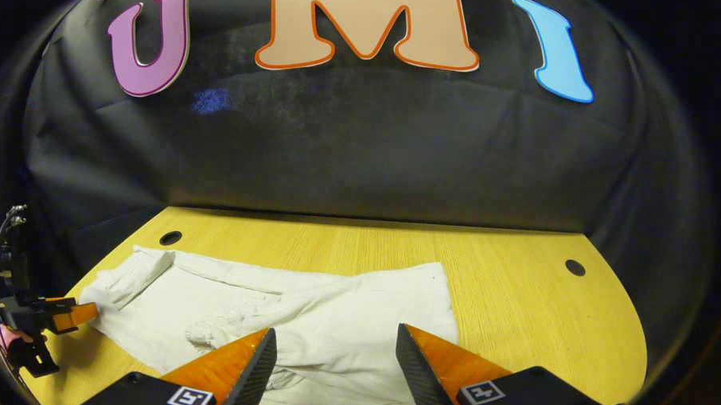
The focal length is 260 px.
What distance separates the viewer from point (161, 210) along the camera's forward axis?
52.4 centimetres

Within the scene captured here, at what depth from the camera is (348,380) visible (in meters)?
0.204

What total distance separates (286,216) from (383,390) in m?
0.430

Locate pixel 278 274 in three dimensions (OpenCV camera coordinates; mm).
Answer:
(-124, 124, 363)

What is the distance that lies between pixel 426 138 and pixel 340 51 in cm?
20.8

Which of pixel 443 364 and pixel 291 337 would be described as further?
pixel 291 337

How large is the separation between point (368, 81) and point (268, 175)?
0.836 feet

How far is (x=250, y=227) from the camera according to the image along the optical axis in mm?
493

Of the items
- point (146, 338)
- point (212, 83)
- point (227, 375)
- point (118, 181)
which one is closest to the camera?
point (227, 375)

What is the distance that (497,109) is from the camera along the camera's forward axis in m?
0.365

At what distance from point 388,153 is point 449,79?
6.95 inches

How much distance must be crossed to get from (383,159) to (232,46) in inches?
13.08

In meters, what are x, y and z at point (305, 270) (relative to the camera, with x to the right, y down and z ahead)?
(-0.086, 0.122, 0.386)

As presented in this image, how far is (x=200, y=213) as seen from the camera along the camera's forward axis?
0.534m

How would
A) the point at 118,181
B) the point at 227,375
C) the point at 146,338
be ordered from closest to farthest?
the point at 227,375 < the point at 146,338 < the point at 118,181

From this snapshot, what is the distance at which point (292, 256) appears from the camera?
1.358 feet

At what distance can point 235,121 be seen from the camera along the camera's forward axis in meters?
0.373

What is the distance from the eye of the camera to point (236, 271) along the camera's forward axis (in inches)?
14.13

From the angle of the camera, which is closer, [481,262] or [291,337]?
[291,337]

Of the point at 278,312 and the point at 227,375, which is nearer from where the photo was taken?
the point at 227,375

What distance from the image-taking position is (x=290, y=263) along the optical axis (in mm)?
398

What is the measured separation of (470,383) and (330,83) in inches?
16.21

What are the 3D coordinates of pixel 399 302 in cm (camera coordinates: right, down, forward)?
(5.0, 13.8, 29.0)
